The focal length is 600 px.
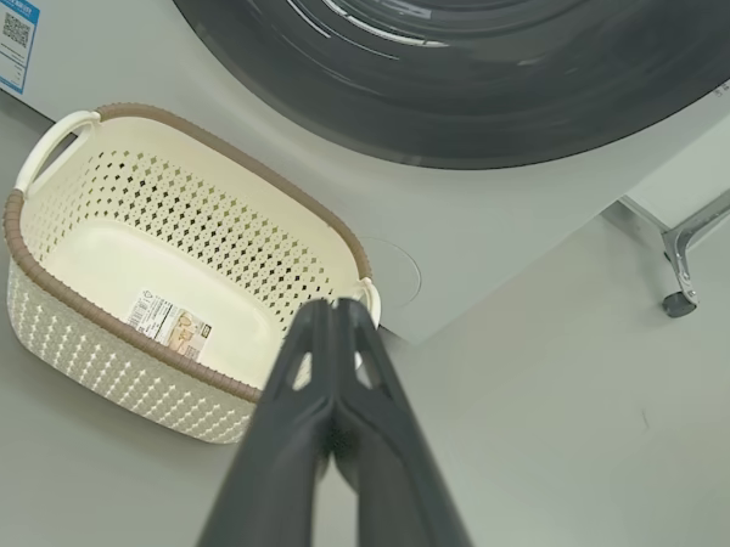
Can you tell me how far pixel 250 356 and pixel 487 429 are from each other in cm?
31.8

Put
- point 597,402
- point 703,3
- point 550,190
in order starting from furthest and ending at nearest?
point 597,402 → point 550,190 → point 703,3

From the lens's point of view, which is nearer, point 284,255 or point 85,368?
point 85,368

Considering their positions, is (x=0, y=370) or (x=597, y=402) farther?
(x=597, y=402)

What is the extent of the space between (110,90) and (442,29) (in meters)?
0.319

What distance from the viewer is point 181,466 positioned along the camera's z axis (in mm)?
500

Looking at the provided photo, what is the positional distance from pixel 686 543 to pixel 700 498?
10.6 cm

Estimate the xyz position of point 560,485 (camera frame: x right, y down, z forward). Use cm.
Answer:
(23.8, 26.0, 75.9)

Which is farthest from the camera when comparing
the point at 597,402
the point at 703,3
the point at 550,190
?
the point at 597,402

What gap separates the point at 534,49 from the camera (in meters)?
0.420

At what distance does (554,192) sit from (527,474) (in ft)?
1.233

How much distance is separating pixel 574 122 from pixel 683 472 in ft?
2.374

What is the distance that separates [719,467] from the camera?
1.000 m

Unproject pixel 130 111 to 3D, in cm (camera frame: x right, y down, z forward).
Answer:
(-20.3, -14.0, 49.1)

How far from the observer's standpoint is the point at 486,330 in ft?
2.775

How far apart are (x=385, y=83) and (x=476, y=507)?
0.461 metres

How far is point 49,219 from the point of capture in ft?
1.571

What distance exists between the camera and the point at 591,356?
96.6cm

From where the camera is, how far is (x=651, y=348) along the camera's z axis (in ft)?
3.603

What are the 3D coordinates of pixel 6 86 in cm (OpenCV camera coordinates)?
(-36.3, -18.8, 56.1)

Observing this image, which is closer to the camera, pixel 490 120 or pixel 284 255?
pixel 490 120

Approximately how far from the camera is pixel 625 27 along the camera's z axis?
1.282 ft

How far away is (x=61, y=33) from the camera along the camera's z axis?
0.506m
